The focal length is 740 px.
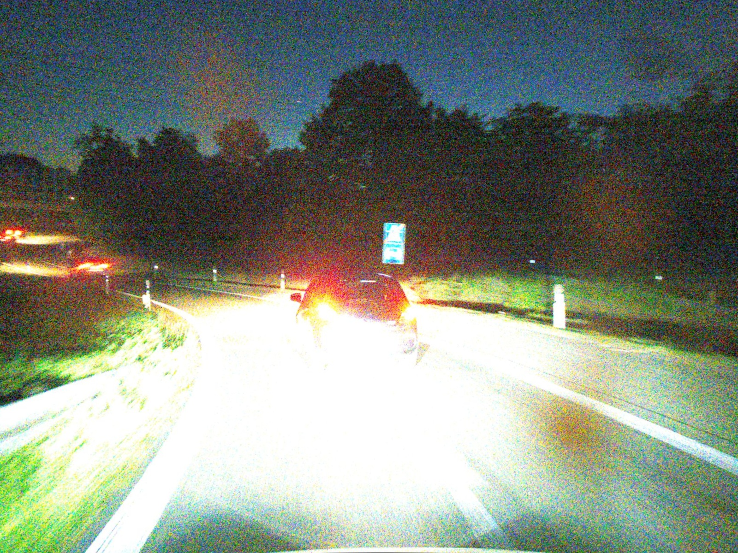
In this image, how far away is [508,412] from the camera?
317 inches

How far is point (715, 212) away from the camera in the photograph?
59.2 ft

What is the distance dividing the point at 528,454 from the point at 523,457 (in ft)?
0.26

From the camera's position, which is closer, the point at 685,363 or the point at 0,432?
the point at 0,432

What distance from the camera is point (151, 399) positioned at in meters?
7.75

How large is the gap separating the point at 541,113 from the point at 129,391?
89.7ft

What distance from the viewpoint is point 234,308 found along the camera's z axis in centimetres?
2746

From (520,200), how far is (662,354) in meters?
20.7

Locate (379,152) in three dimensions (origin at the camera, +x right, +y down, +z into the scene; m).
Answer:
(0.65, -6.96, 43.92)

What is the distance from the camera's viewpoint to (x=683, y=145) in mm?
19692

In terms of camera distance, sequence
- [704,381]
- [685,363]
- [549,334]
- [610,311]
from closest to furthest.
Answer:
[704,381], [685,363], [549,334], [610,311]

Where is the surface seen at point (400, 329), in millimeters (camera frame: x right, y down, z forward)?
(436, 701, 10243)

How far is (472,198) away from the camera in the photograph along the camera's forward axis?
112 feet

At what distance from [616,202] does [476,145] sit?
76.1ft

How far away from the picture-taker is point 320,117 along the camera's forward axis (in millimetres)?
44132

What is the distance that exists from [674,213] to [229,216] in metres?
65.2

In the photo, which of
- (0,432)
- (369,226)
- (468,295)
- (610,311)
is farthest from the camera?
(369,226)

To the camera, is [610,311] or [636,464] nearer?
[636,464]

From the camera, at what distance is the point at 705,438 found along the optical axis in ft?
22.2

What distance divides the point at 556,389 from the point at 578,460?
3.45 meters

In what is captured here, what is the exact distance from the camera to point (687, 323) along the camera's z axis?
104 feet

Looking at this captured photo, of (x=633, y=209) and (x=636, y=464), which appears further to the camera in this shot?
(x=633, y=209)

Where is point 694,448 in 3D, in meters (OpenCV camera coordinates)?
(2.81, 1.41, 6.40)
